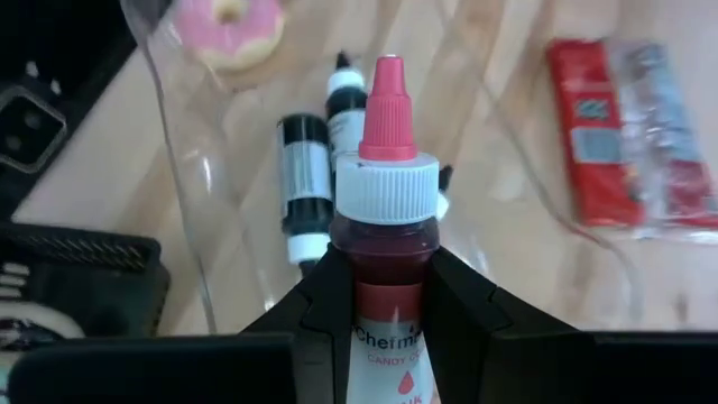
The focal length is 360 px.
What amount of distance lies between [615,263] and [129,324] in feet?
1.067

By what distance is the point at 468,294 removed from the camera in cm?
7.1

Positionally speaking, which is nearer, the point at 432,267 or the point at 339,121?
the point at 432,267

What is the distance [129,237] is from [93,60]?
0.184 meters

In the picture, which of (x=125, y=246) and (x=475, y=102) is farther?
(x=475, y=102)

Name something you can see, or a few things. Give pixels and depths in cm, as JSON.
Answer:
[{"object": "pink-capped bottle", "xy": [384, 213], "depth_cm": 9.0}]

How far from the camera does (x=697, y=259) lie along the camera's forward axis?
0.254 metres

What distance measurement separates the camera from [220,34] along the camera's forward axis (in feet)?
0.898

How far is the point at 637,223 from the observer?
251mm

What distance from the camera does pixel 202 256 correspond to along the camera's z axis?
24.8 cm

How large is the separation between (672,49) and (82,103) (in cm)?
48.9

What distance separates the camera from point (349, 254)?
9.1 cm

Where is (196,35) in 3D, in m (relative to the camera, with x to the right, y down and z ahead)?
(-0.121, -0.124, 0.273)

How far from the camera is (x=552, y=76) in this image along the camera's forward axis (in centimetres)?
29.5

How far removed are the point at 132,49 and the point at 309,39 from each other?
146 mm

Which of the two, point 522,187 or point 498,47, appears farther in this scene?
point 498,47

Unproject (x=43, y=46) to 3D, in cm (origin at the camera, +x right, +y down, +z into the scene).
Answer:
(-23.6, -11.4, 27.0)

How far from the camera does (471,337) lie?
2.53 inches
